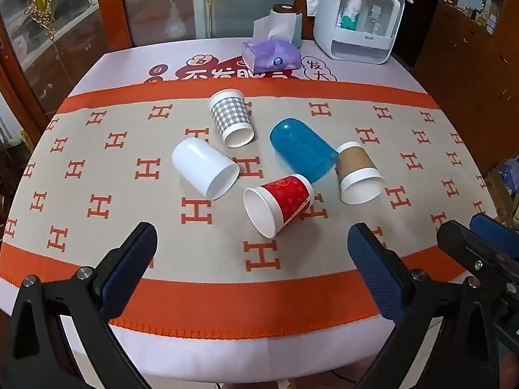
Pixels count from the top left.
* **the blue cup near (307,154) z distance from camera:** 33 cm
* **the red cup near (272,204) real width:** 6 cm
* **the red cup near (272,204) estimated length:** 9 cm
* **distance from the blue cup near (307,154) to the red cup near (272,204):** 10 cm
* **depth at the purple tissue pack near (274,54):** 54 cm
